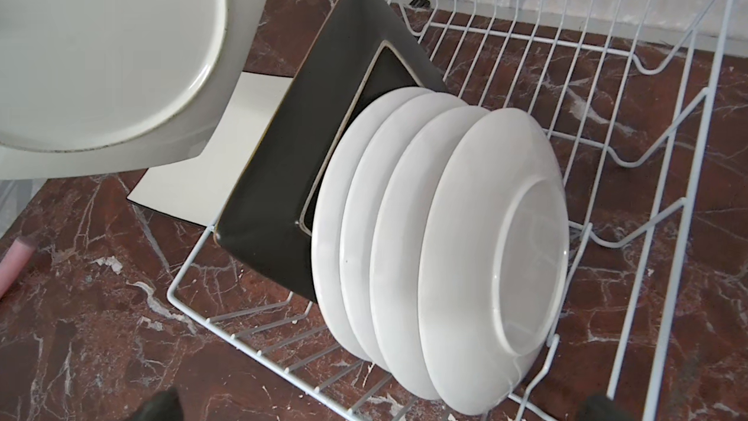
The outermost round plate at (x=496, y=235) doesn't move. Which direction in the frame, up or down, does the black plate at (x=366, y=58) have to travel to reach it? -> down
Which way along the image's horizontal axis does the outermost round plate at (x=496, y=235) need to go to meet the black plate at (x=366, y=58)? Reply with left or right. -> left
